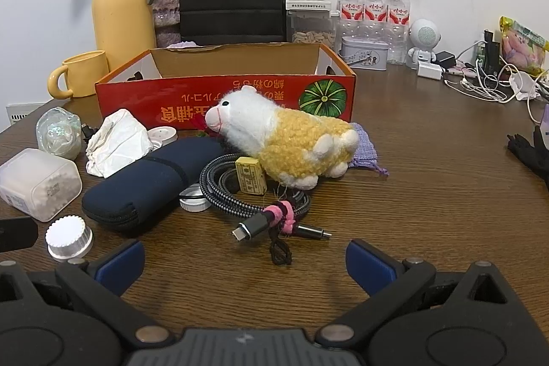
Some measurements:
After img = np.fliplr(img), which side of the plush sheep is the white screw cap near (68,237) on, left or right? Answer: right
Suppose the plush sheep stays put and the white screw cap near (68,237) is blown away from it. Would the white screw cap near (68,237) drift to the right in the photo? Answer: no
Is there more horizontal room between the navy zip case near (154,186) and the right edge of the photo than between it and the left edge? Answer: yes
